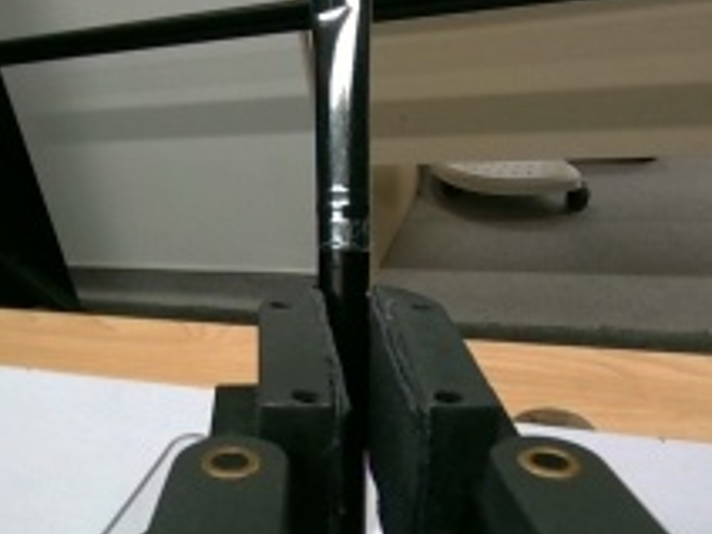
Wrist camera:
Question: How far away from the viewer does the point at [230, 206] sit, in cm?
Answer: 162.8 cm

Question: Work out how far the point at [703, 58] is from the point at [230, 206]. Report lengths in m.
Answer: 0.941 m

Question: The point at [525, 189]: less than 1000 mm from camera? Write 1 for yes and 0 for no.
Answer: 0

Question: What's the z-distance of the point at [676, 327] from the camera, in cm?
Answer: 143.7 cm

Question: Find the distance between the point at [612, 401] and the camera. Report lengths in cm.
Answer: 41.9 cm

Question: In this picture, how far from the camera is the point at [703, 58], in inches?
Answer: 49.2 in

